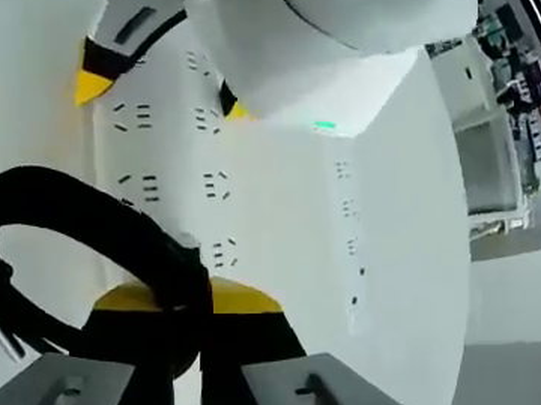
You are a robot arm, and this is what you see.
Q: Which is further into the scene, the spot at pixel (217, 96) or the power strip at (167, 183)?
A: the spot at pixel (217, 96)
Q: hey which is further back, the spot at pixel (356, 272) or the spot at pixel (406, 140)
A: the spot at pixel (406, 140)
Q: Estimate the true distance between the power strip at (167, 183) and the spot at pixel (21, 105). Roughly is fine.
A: about 114 millimeters
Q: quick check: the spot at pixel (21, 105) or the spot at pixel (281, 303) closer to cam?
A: the spot at pixel (21, 105)
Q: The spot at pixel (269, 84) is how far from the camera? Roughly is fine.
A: about 81 millimeters
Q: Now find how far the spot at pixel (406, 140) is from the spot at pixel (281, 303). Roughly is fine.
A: about 381 millimeters
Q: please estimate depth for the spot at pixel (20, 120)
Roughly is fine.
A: about 152 millimeters
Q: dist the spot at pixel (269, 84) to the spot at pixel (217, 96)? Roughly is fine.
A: about 163 millimeters
